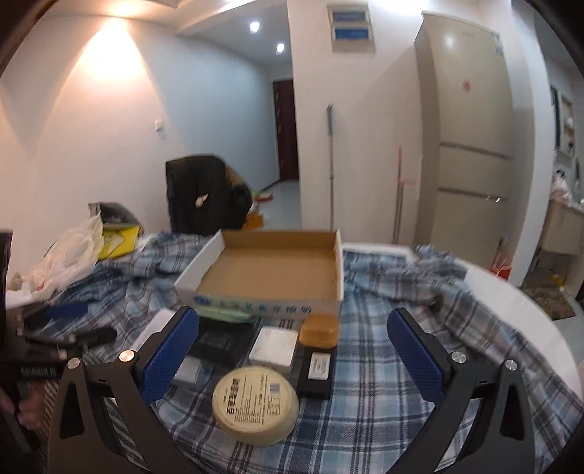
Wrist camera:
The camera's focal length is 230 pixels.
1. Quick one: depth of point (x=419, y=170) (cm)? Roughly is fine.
Approx. 138 centimetres
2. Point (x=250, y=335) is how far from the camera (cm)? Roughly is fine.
Approx. 24 centimetres
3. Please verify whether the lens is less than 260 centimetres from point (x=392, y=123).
Yes
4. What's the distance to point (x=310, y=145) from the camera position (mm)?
Approx. 1574 millimetres
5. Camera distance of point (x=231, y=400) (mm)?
Approx. 142 millimetres
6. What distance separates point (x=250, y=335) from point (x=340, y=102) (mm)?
Approx. 1636 millimetres
